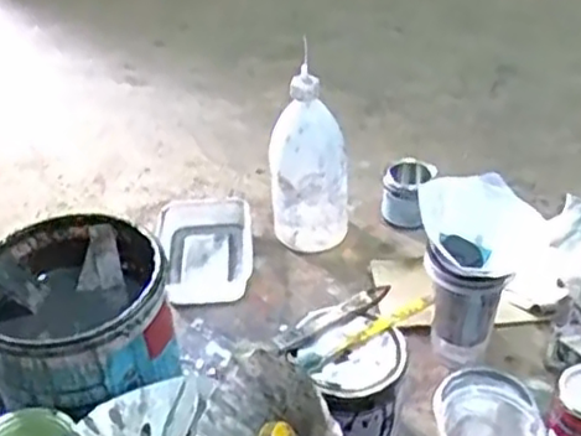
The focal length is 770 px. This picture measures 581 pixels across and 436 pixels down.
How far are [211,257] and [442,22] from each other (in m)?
0.753

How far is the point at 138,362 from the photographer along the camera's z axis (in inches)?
26.84

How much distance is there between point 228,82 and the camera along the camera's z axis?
1.330 metres

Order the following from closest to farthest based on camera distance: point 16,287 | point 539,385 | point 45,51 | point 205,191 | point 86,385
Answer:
point 86,385 < point 16,287 < point 539,385 < point 205,191 < point 45,51

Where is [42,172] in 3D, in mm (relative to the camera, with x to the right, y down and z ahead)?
(-369, -67, 1137)

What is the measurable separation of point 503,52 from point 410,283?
633 mm

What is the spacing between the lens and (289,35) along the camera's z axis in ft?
4.757

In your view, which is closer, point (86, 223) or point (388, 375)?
point (388, 375)

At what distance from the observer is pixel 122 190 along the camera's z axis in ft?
3.584

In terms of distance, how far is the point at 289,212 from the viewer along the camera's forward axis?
3.155ft

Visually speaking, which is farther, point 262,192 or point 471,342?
point 262,192

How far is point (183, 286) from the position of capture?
943 millimetres

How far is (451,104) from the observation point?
1185 mm

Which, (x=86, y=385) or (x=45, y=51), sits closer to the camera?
(x=86, y=385)

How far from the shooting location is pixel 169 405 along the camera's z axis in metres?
0.667

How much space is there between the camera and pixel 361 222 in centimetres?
105.2

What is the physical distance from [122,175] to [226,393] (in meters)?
0.571

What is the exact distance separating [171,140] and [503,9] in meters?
0.613

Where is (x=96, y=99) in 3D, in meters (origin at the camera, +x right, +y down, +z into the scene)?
(-0.330, -0.201, 1.297)

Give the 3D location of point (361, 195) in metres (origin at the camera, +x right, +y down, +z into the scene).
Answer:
(0.100, -0.032, 1.084)

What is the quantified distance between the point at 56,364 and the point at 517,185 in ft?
2.341

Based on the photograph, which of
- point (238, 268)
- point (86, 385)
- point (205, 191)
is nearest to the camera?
point (86, 385)

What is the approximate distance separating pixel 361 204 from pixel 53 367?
0.546 metres
